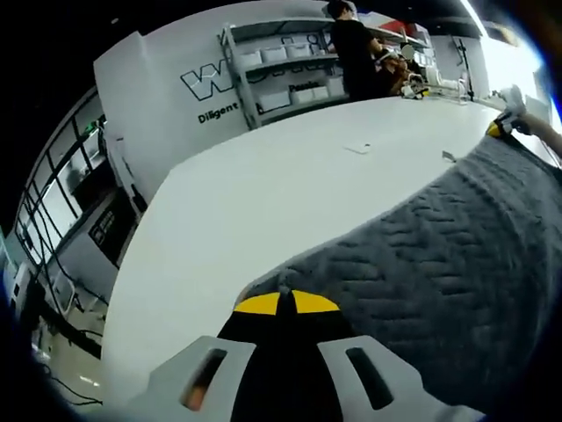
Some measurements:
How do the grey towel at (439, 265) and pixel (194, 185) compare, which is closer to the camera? The grey towel at (439, 265)
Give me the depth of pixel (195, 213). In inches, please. 11.0 in
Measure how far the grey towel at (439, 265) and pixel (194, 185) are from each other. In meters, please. 0.441 m
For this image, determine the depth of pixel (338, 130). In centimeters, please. 42.7 cm
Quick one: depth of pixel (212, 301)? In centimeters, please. 14.0 cm
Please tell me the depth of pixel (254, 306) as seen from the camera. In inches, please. 3.6 in
